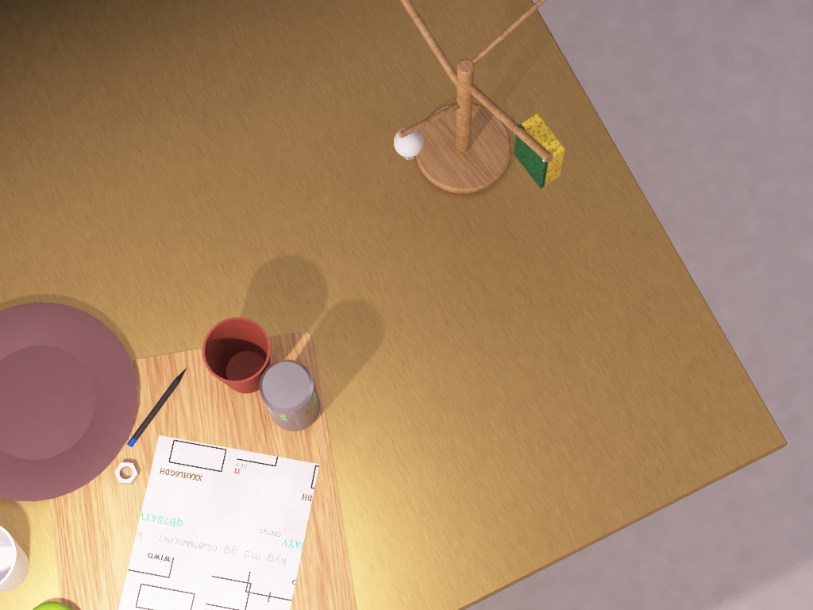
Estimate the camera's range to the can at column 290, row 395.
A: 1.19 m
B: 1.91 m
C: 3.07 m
B

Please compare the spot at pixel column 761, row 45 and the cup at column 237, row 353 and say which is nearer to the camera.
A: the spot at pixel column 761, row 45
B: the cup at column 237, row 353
B

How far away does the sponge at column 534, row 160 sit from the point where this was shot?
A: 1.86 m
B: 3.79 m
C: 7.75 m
A

